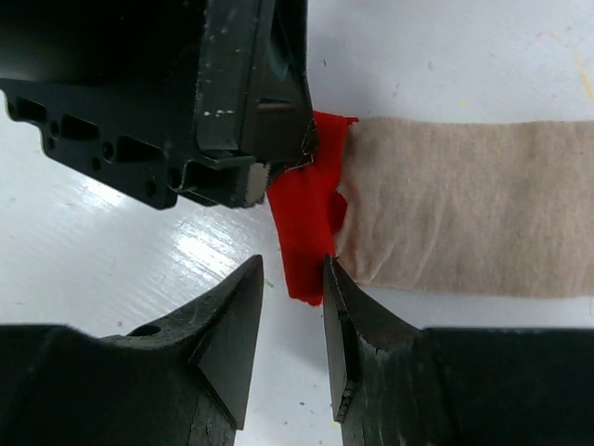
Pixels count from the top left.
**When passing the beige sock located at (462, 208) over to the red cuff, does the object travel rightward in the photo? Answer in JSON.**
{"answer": "no"}

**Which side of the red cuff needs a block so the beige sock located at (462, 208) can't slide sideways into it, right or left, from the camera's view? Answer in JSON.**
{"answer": "right"}

